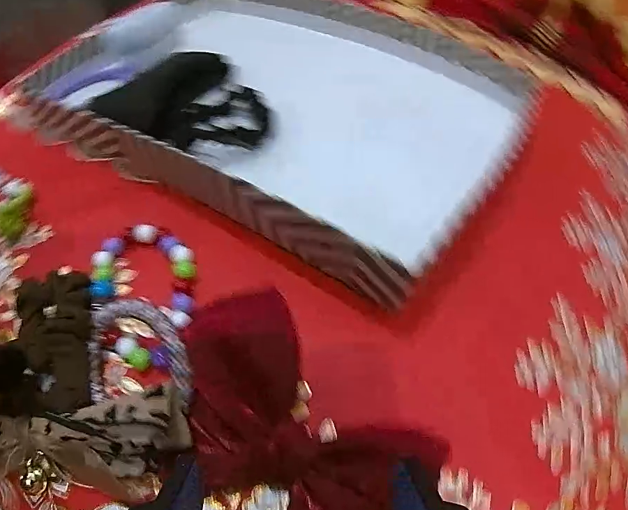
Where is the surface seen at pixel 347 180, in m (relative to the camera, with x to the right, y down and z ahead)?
(0.019, -0.042, 0.239)

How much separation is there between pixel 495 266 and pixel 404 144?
0.096 m

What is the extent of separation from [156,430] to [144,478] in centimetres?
2.9

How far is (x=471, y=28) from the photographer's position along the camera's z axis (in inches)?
15.84

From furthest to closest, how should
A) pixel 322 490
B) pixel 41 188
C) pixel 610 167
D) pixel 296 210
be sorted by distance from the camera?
pixel 610 167 → pixel 41 188 → pixel 296 210 → pixel 322 490

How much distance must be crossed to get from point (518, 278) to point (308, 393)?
0.128m

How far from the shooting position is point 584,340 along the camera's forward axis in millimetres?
192

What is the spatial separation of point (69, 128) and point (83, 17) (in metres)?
1.226

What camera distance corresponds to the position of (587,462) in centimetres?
15.4

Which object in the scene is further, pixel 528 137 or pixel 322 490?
pixel 528 137

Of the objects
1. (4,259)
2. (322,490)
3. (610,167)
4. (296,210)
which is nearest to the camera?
(322,490)

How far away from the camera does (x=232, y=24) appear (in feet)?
1.220

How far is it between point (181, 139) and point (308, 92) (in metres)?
0.100

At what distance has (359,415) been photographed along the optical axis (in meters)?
0.165

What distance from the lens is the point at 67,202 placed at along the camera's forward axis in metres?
0.231

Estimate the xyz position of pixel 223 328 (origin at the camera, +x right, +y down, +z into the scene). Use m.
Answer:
(-0.033, 0.026, 0.151)

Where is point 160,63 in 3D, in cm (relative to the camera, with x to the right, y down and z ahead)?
(-10.6, -14.5, 27.9)

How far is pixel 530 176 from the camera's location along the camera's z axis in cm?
26.5

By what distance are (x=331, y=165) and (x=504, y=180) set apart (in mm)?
112

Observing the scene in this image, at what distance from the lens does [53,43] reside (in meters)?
1.305

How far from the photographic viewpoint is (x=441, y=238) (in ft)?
0.577

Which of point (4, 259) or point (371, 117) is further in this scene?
point (371, 117)

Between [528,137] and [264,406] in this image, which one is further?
[528,137]
